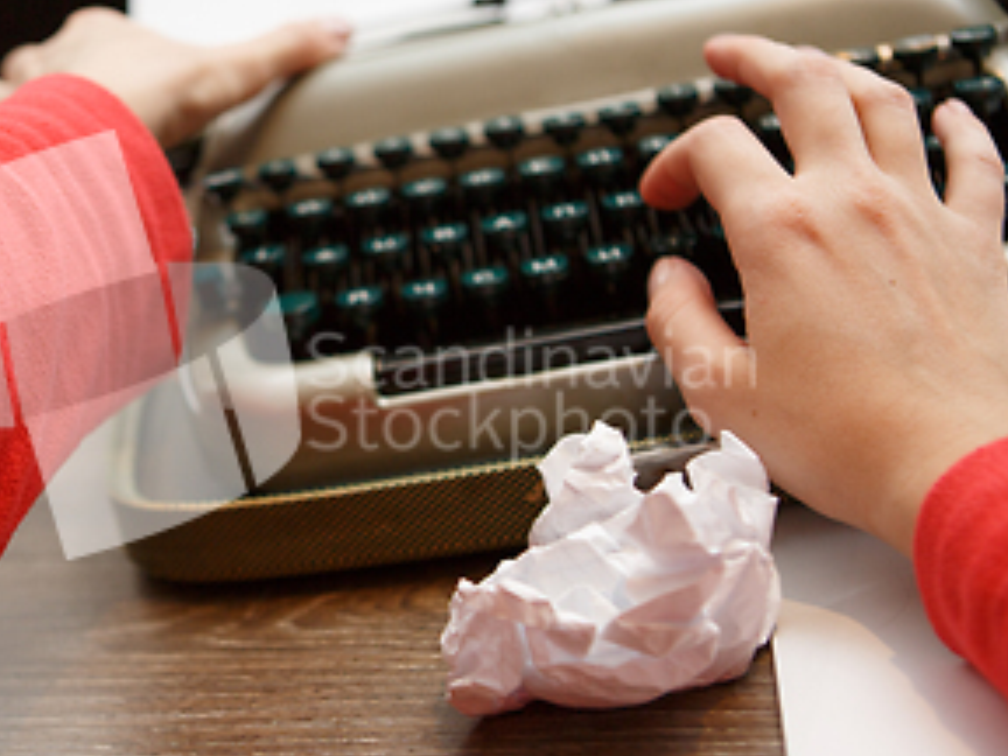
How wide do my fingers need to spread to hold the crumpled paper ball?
6.6 centimeters
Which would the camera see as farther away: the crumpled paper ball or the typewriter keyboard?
The typewriter keyboard
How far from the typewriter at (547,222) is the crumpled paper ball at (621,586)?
15.3 centimeters
